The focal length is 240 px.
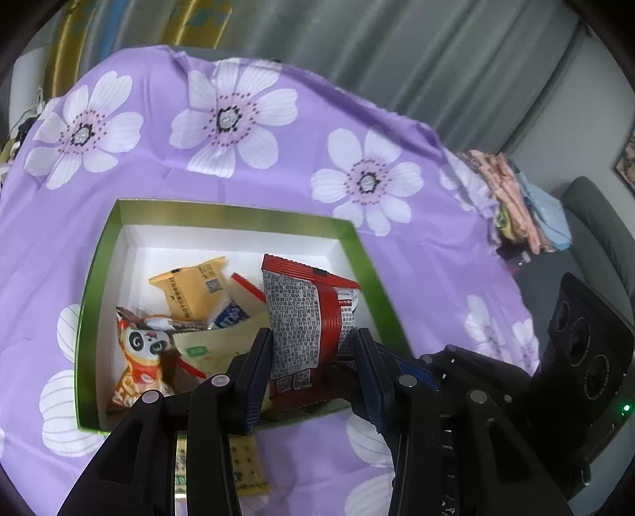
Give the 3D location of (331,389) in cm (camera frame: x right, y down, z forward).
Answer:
(0.8, 6.0, 11.5)

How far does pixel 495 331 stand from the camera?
464 mm

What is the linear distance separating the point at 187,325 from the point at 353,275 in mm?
195

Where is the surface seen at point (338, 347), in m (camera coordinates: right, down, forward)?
(0.012, 0.039, 0.122)

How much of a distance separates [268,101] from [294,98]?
0.049 meters

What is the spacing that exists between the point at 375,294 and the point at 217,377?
20.5 cm

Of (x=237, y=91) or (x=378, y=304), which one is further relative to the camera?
(x=237, y=91)

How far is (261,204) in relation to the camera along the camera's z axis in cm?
37.1

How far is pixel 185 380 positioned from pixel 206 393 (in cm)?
13.1

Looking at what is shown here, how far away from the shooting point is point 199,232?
239mm

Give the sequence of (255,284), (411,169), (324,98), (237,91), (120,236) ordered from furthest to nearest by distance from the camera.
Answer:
1. (411,169)
2. (324,98)
3. (237,91)
4. (255,284)
5. (120,236)

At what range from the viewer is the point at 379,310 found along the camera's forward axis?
0.822 ft

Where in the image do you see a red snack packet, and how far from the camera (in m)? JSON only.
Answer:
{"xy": [306, 317], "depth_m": 0.120}

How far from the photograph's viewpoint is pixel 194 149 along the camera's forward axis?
35.4 cm

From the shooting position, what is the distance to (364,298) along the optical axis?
274 mm

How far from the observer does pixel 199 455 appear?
44mm

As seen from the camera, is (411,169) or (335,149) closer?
(335,149)

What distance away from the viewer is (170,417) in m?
0.060
